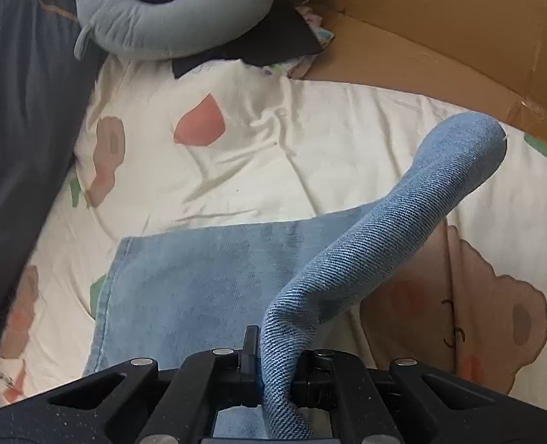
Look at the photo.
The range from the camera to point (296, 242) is 0.362 m.
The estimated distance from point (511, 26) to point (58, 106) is 0.619 m.
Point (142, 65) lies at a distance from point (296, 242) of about 0.378 m.
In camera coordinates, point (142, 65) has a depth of 0.521 m.
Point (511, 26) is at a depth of 0.303 m.
